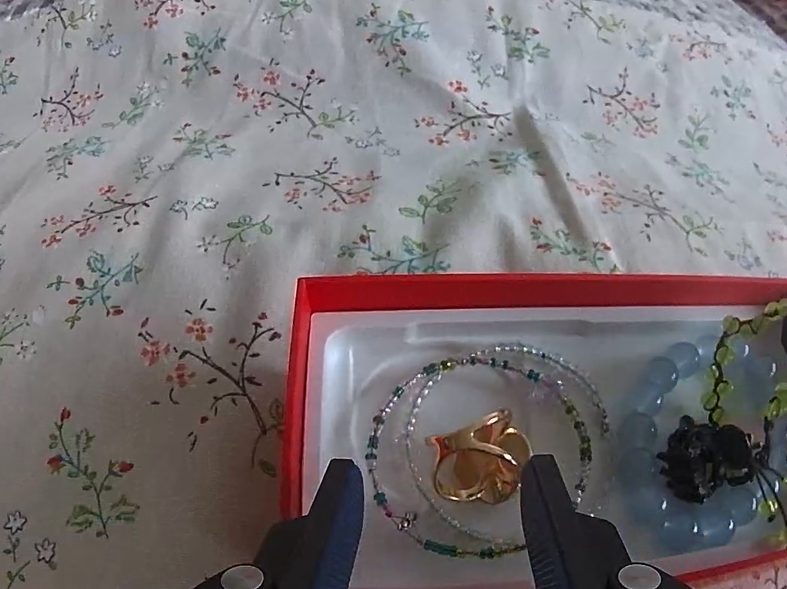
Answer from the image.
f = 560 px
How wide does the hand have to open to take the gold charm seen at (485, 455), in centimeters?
2.7

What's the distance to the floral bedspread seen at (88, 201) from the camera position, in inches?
9.3

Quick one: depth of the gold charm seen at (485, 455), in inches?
5.6

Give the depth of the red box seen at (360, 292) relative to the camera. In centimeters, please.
16.0

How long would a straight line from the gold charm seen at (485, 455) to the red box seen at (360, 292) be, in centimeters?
5.8

